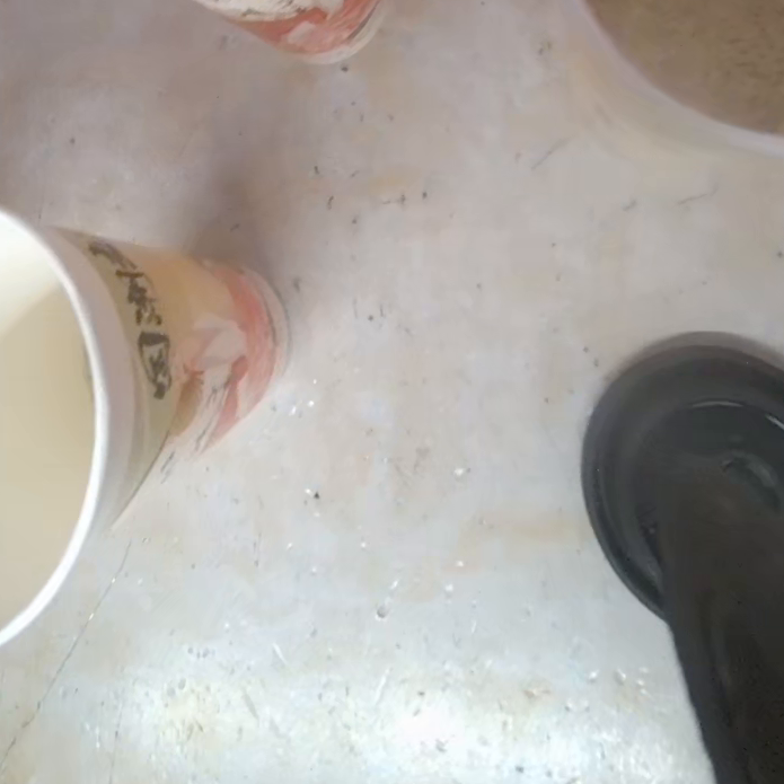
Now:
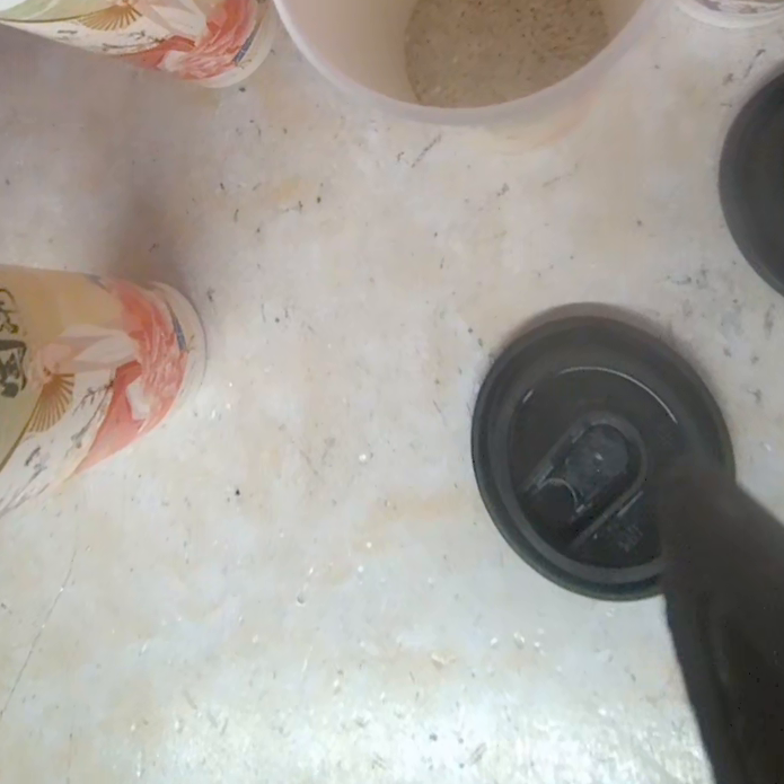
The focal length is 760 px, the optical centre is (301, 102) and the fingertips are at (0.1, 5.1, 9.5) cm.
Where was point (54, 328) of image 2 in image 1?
[187, 320]
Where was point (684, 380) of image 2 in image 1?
out of view
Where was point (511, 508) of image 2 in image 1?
[630, 540]
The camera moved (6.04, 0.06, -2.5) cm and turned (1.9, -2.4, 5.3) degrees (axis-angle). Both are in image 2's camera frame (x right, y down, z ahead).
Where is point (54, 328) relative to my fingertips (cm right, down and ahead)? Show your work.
Match in image 1: (187, 320)
Lens distortion: small
Corrected for the turn = (187, 320) rotated by (-1.9, 2.4, -5.3) degrees = (240, 355)
Shift in x = 240 - 54 = 186 px
Pixels from centre = 240 - 301 = -61 px
Depth = (focal length * move right - pixels from centre * move ahead) / shift = (760 * 6.04 - (-61) * (-2.5)) / 186 = (4590.4 - 152.5) / 186 = 4437.9 / 186 = 23.9 cm
Right of the camera ≈ -7.8 cm
Down from the camera ≈ 6.7 cm
From the fingertips = (right, down, depth) - fingertips = (-7.8, 6.7, 23.9) - (0.1, 5.1, 9.5) = (-7.9, 1.6, 14.4) cm
Between the fingers? no
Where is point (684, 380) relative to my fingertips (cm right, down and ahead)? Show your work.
Match in image 1: out of view, so can't triangulate
Depth ≈ 26.9 cm
Right of the camera ≈ 13.5 cm
Down from the camera ≈ 9.2 cm
From the fingertips = (right, down, depth) - fingertips = (13.5, 9.2, 26.9) - (0.1, 5.1, 9.5) = (13.4, 4.1, 17.4) cm
Between the fingers? no
